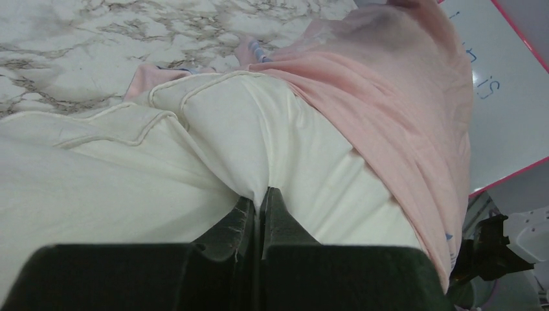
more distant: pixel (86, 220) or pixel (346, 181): pixel (346, 181)
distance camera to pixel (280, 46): 0.577 metres
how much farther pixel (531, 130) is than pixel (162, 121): 0.436 metres
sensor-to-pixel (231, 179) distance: 0.139 metres
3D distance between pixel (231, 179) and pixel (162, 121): 0.051 metres
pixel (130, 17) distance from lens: 0.429 metres
